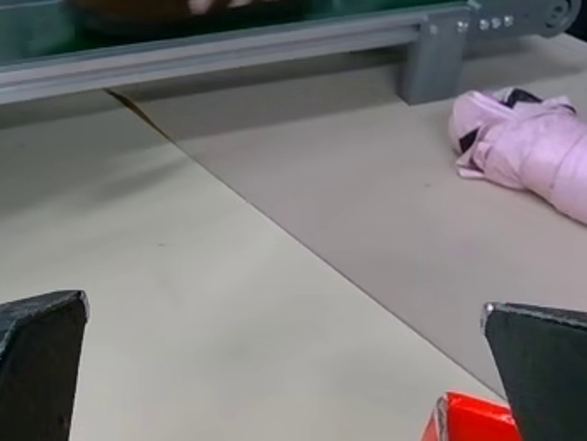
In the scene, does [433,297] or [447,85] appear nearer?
[433,297]

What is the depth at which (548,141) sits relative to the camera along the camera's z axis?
40.9 centimetres

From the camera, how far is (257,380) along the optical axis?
300mm

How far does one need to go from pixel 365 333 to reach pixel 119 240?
0.147 metres

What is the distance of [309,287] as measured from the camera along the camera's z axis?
0.354m

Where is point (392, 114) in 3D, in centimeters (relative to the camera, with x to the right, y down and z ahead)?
(7.2, -7.7, 51.1)

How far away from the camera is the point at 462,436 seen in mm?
196

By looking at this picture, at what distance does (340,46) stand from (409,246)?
13.4cm

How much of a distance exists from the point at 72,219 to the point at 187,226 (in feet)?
0.221

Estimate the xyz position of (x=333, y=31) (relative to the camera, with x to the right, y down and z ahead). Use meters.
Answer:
(0.024, -0.115, 0.425)

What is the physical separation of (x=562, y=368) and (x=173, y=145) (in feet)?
1.294

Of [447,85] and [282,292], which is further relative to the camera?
[447,85]

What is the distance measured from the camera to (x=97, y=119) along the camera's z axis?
1.546 ft

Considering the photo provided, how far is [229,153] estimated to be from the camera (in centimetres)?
45.4

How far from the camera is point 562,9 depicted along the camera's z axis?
0.498m

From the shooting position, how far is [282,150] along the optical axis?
46.2 centimetres

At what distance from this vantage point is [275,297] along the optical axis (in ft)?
1.134

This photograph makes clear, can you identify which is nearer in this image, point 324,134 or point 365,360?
point 365,360

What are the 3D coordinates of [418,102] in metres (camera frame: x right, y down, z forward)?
(0.092, -0.087, 0.519)

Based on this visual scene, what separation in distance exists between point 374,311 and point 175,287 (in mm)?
103

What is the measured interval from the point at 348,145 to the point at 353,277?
5.38 inches
